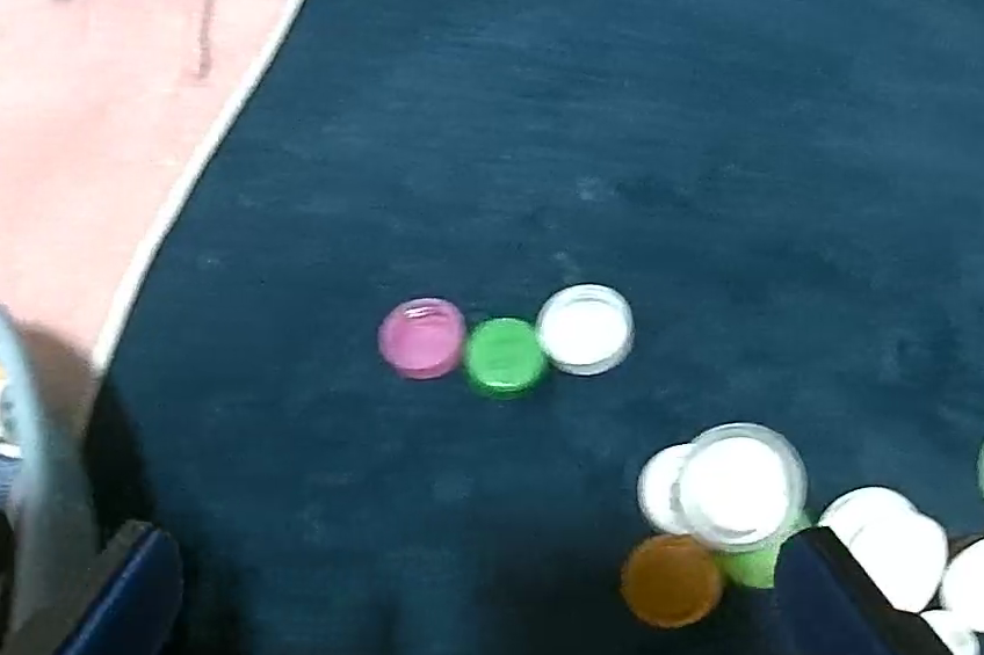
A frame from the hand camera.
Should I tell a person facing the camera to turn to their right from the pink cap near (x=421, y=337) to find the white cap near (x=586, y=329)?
no
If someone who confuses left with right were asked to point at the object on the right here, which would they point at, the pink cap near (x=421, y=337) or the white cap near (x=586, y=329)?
the pink cap
